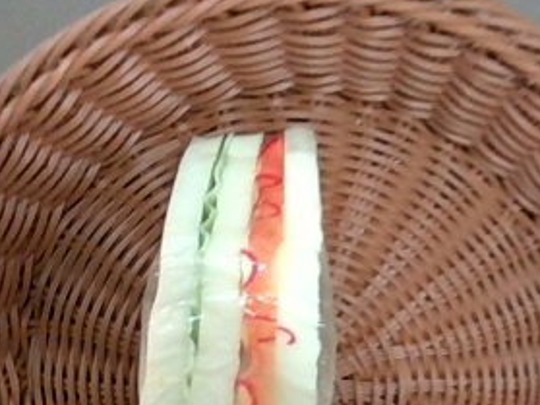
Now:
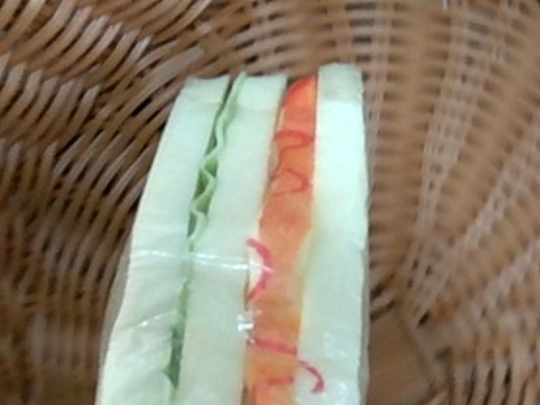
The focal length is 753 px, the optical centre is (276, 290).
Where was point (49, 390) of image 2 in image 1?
[41, 396]
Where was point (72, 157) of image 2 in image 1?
[75, 215]
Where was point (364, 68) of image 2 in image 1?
hidden
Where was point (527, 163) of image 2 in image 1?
[413, 239]
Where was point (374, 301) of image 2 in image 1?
hidden
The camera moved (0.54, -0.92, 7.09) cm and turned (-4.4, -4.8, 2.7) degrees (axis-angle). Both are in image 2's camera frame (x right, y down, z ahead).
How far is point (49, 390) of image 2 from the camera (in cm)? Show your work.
Same point in image 1: (41, 396)
Lens distortion: small
With the camera's turn undone = (41, 396) rotated by (4.4, 4.8, -2.7) degrees = (114, 345)
Disparity in x = 114 - 49 = 65 px
Pixels from centre = 114 - 276 = -162 px
Depth = (focal length * move right - pixels from centre * move ahead) / disparity = (753 * 0.54 - (-162) * 7.09) / 65 = (406.62 - (-1148.58)) / 65 = 1555.2 / 65 = 23.9 cm
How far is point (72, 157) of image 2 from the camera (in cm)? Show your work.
Same point in image 1: (75, 215)
Lens distortion: small
With the camera's turn undone = (75, 215) rotated by (4.4, 4.8, -2.7) degrees = (135, 166)
Disparity in x = 135 - 72 = 63 px
Pixels from centre = 135 - 276 = -141 px
Depth = (focal length * move right - pixels from centre * move ahead) / disparity = (753 * 0.54 - (-141) * 7.09) / 63 = (406.62 - (-999.69)) / 63 = 1406.31 / 63 = 22.3 cm
